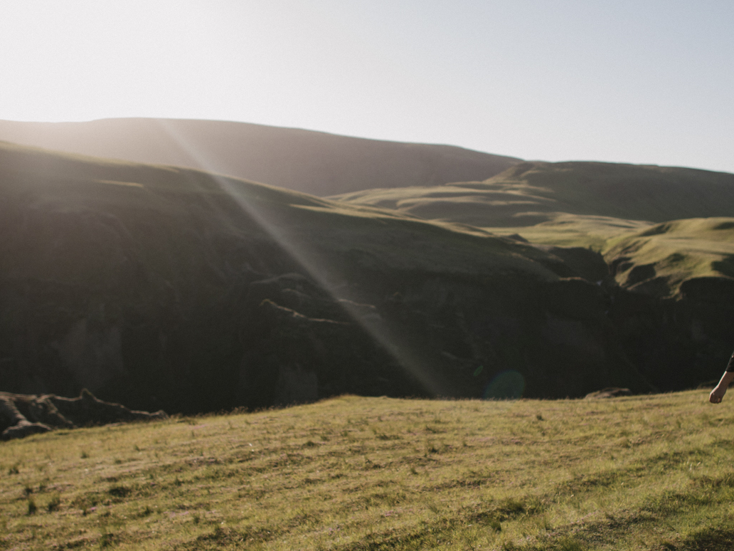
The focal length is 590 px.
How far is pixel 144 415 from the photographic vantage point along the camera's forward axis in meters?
27.3

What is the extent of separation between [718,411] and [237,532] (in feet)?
43.1

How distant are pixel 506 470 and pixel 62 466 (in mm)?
11065

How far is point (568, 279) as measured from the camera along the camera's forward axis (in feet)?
216

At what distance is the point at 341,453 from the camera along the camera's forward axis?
45.9 ft

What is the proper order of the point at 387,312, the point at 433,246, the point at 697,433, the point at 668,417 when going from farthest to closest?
the point at 433,246 → the point at 387,312 → the point at 668,417 → the point at 697,433

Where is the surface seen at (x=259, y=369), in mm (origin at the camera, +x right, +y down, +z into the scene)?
(-8032, 7172, 44771)

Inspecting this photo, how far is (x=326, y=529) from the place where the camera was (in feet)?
29.9

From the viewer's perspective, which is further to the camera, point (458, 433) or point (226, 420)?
point (226, 420)

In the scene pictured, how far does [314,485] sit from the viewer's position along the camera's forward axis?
38.1 ft

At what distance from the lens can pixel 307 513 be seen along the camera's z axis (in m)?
9.95

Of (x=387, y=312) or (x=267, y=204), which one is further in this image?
(x=267, y=204)

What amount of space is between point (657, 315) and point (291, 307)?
142 feet

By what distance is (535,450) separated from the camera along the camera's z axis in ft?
42.8

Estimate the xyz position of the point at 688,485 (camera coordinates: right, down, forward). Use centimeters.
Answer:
(533, 349, 919)

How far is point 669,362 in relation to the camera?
62.7m

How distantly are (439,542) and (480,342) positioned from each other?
161ft

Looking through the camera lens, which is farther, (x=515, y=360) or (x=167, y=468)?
(x=515, y=360)

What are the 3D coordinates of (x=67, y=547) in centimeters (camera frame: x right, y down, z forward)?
(-488, 447, 972)

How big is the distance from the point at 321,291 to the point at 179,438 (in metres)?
36.3

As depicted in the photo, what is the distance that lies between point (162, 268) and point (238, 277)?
20.7 feet

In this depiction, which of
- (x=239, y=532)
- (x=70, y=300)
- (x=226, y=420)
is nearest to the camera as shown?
(x=239, y=532)

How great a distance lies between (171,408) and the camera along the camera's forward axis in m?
44.2
